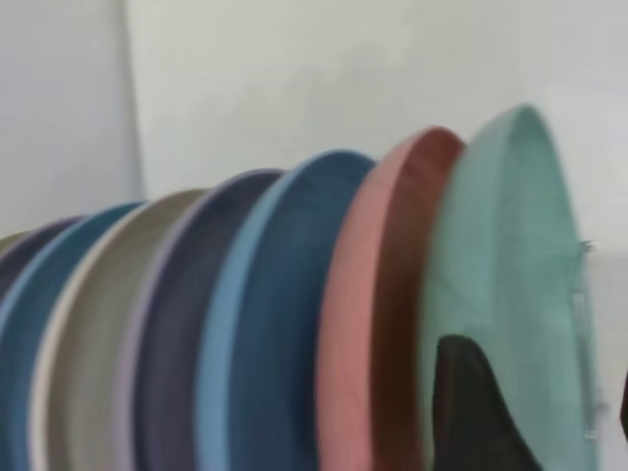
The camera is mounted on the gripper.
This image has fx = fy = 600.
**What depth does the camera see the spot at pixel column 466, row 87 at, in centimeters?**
34.8 cm or so.

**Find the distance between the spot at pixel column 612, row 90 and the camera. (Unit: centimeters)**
Approximately 31.5 cm.

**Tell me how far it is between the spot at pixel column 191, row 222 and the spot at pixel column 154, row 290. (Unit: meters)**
I'd say 0.034 m.

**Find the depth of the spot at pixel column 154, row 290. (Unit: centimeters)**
The depth is 20.8 cm.

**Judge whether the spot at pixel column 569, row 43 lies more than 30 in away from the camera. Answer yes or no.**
No.

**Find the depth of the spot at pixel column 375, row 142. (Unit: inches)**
14.8 in.

